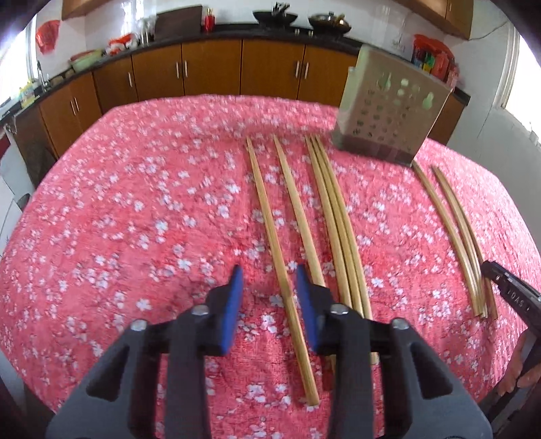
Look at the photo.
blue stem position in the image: blue stem not found
depth at the red flowered tablecloth at x=135, y=209 (mm): 160
the perforated beige utensil holder camera distance (mm): 191
